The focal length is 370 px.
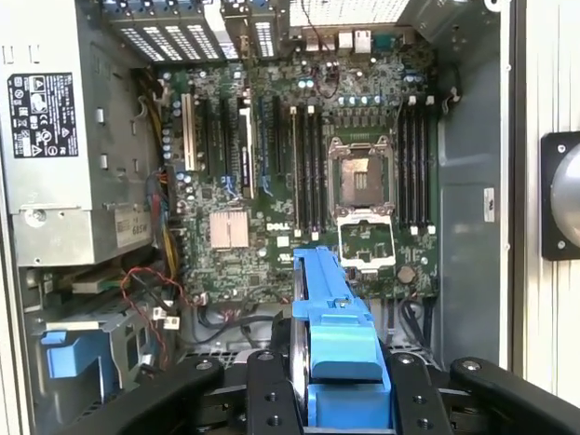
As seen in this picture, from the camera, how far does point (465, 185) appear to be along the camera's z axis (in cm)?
37.5

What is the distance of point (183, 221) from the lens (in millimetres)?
444

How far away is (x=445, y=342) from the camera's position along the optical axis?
0.440m

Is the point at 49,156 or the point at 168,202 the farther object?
the point at 168,202

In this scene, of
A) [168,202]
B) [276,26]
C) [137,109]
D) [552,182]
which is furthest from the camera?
[552,182]

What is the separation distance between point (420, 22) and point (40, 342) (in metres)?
0.455

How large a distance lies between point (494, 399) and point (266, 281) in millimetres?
367

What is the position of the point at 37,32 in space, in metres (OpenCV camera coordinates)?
(-0.193, -0.142, 0.282)

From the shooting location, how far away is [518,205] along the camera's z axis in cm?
29.2

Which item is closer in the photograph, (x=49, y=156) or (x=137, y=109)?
(x=49, y=156)

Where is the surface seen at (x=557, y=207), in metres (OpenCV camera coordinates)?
(0.332, -0.013, 0.451)

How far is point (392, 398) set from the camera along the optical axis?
94mm

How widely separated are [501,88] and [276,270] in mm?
294

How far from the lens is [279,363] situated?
103 mm

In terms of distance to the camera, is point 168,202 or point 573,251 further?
point 573,251

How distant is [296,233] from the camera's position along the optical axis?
437 millimetres

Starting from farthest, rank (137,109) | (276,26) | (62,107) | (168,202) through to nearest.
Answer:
1. (168,202)
2. (137,109)
3. (276,26)
4. (62,107)

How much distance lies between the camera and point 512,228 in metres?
0.294

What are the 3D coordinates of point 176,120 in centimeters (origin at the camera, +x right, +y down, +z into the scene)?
(-13.2, -11.3, 43.0)

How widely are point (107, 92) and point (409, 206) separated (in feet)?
1.109

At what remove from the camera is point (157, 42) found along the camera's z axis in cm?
36.9

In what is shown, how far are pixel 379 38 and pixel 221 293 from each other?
1.146 ft

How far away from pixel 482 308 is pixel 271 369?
0.990 feet
